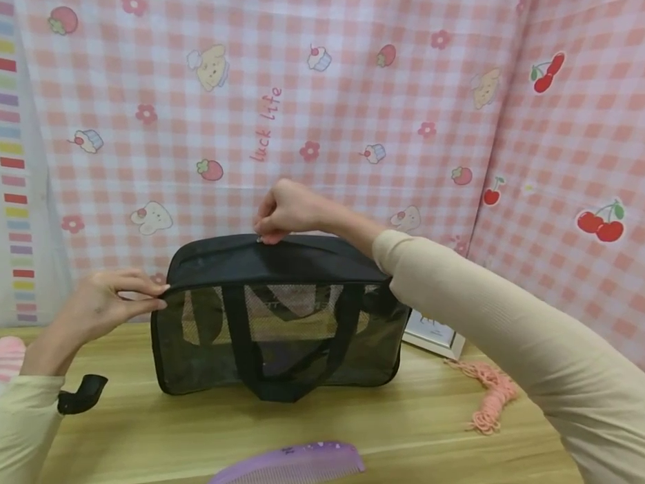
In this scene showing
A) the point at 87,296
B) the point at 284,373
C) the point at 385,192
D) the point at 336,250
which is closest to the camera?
the point at 87,296

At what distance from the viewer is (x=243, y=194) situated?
25.17 inches

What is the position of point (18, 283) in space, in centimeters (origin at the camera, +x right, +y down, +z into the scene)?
(-58.1, 8.9, 61.4)

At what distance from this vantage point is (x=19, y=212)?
0.56m

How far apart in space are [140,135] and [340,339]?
486 mm

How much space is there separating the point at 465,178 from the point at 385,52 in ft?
1.04

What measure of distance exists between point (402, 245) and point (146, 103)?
0.50 meters

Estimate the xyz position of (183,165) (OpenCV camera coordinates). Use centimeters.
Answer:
(-24.7, -15.1, 59.3)

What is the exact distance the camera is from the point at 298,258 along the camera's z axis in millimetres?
457

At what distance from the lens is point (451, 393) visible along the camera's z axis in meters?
0.59

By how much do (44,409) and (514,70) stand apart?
0.94m

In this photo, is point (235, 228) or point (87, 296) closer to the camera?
point (87, 296)

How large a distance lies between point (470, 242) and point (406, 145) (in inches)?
11.81

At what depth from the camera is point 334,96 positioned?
61.2 centimetres

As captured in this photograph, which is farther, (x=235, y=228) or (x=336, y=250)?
(x=235, y=228)

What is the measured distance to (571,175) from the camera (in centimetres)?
59.0

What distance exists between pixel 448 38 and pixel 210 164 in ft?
1.61

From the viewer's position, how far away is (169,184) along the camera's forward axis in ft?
1.98

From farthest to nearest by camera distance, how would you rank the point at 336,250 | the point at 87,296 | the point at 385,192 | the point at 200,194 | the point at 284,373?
the point at 385,192 → the point at 200,194 → the point at 284,373 → the point at 336,250 → the point at 87,296

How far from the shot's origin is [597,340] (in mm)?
245

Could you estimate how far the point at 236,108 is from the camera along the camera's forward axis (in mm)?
581

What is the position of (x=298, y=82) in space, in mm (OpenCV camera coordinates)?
(-43, -306, 594)

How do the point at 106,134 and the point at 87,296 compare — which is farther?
the point at 106,134
